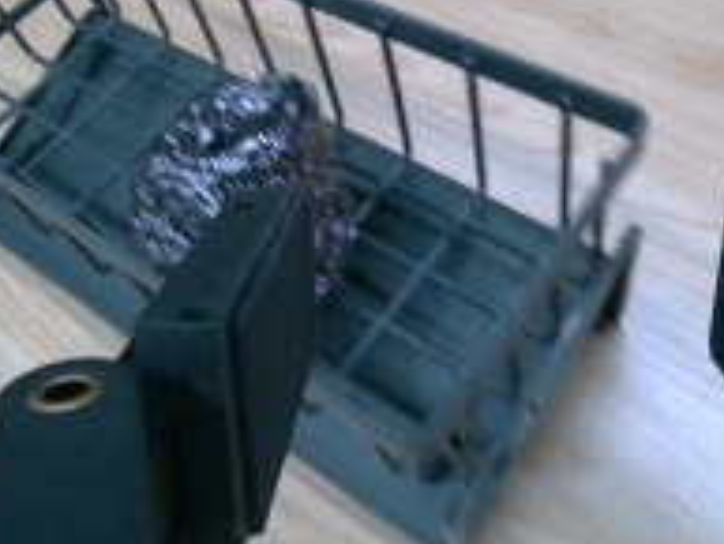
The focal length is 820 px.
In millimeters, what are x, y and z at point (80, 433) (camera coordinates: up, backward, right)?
(-12, -67, -22)

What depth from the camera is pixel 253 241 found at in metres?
0.090

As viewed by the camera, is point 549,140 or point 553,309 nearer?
point 553,309

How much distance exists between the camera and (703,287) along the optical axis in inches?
10.16

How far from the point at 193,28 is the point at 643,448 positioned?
263 mm

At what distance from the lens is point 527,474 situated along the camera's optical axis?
0.240 meters

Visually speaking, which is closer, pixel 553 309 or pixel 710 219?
pixel 553 309

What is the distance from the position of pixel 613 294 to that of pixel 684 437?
47 mm

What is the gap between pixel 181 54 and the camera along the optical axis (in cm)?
30.6

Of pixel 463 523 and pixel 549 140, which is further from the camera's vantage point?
pixel 549 140

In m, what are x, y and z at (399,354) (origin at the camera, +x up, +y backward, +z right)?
(-0.023, -0.232, 0.011)

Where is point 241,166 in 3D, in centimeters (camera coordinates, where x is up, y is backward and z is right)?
(2.6, -20.4, -2.9)

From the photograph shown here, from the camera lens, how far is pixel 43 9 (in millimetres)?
396

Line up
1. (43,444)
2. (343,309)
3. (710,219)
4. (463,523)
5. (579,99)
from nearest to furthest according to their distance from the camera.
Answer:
(43,444), (579,99), (463,523), (343,309), (710,219)

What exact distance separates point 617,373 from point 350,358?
85 mm

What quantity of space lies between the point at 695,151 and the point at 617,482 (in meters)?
0.126

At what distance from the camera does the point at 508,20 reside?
1.101 ft

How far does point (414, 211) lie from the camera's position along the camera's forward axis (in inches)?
10.09

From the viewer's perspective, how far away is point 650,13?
323mm

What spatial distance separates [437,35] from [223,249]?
0.126 m

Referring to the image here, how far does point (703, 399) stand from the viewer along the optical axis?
24.0 centimetres

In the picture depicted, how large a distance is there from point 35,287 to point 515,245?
17.9cm

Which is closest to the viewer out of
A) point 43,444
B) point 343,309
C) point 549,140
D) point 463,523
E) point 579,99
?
point 43,444
